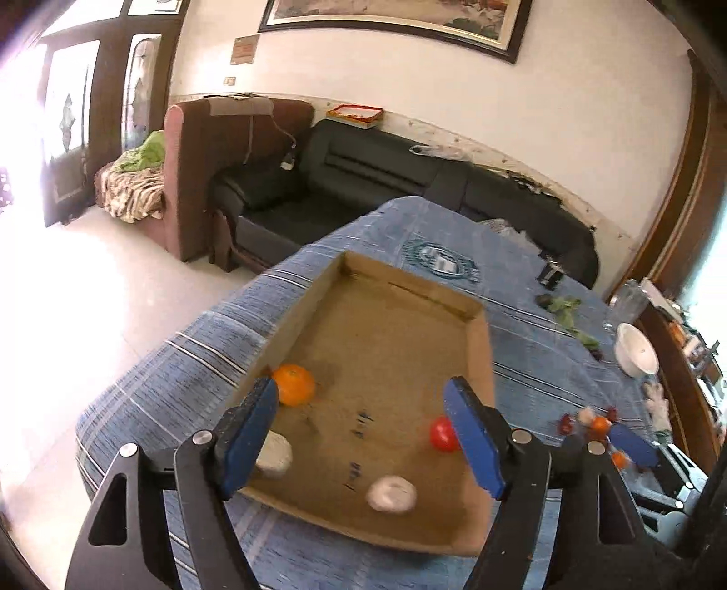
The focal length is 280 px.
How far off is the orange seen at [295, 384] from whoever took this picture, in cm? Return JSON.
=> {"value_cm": 20.6}
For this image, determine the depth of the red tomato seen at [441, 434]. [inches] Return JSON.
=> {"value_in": 8.3}
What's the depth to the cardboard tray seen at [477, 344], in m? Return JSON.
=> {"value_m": 0.315}
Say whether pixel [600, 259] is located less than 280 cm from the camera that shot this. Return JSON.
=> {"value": true}
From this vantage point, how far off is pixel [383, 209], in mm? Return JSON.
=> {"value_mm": 595}
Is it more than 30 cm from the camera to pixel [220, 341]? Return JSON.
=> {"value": false}
